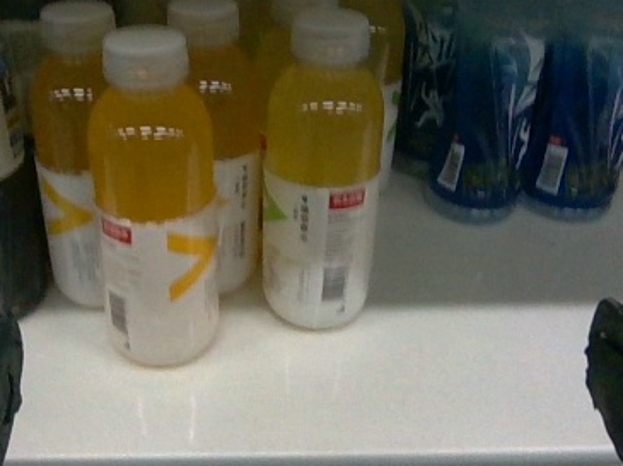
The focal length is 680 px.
The width across the yellow drink bottles works out to 6.0 centimeters.
The true length of the yellow drink bottles, not its pixel size, is 18.6 centimeters.
Looking through the camera, the yellow drink bottles is about 32.7 centimeters away.
